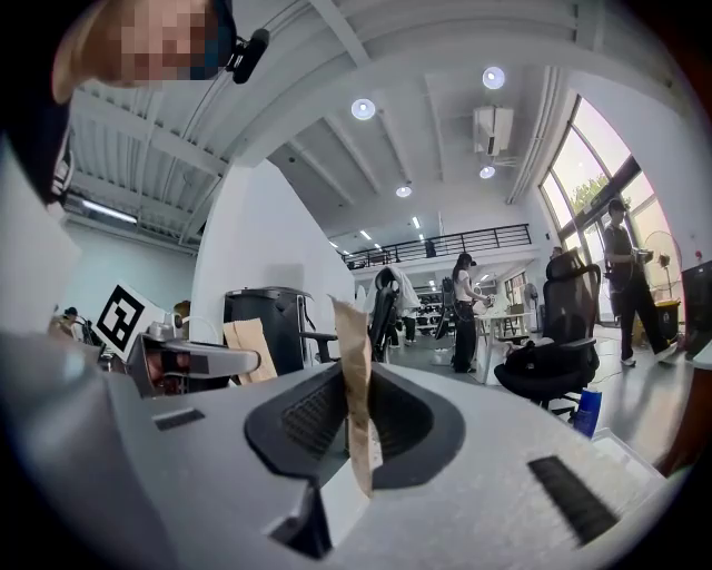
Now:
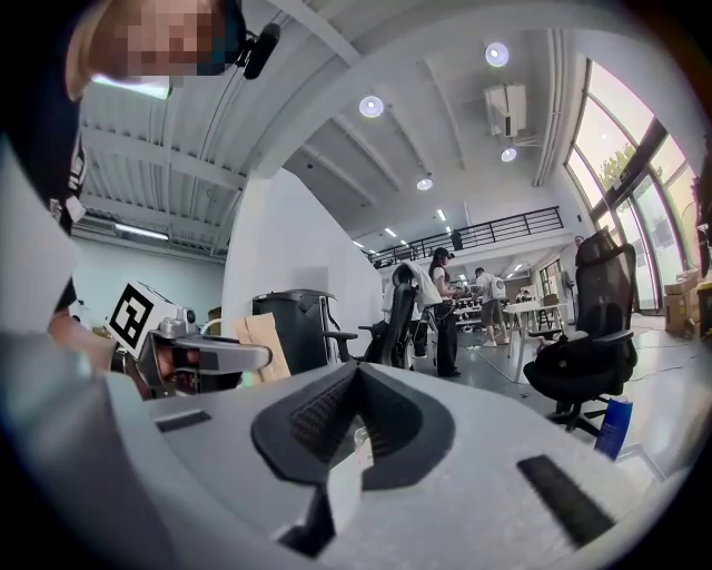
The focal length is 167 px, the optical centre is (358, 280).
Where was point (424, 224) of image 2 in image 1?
[398, 229]
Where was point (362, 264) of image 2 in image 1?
[337, 264]
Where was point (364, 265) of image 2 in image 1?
[339, 266]
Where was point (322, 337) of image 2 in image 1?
[298, 338]
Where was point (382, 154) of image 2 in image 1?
[365, 157]
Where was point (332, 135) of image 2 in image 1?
[319, 131]
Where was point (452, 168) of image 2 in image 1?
[431, 179]
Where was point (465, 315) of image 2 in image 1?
[432, 319]
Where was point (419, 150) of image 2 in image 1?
[403, 158]
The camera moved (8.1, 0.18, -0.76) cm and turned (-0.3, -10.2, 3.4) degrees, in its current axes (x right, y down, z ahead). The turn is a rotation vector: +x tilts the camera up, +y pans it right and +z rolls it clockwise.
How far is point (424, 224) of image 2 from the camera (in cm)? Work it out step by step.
Match in image 1: (398, 229)
Lens distortion: small
Corrected for the turn = (398, 229) rotated by (0.3, 10.2, -3.4) degrees = (428, 222)
Shift in x = 428 - 424 = 4 px, too small to triangulate
Estimated depth ≈ 638.8 cm
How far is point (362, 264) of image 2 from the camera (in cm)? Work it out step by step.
Match in image 1: (337, 264)
Lens distortion: small
Corrected for the turn = (337, 264) rotated by (0.3, 10.2, -3.4) degrees = (366, 264)
Shift in x = 366 - 362 = 4 px, too small to triangulate
Estimated depth ≈ 405.7 cm
